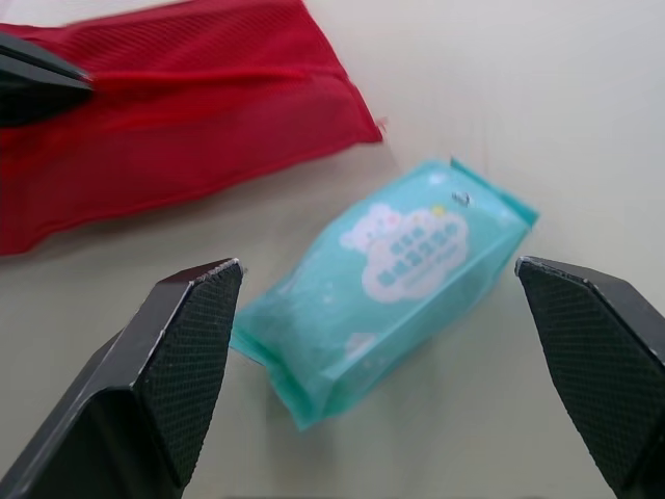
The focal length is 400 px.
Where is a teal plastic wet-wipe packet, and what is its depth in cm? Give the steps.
Pixel: (411, 255)
Endpoints: (269, 375), (496, 187)
Apparent size = √((496 − 269)² + (375 − 187)²) = 295 px
Real size ≈ 9.8 cm
Distance from the camera = focal length × real size ÷ apparent size = 400 × 9.8 ÷ 295 = 13.3 cm
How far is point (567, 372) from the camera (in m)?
0.081
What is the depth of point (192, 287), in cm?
7.5
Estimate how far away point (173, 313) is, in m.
0.066
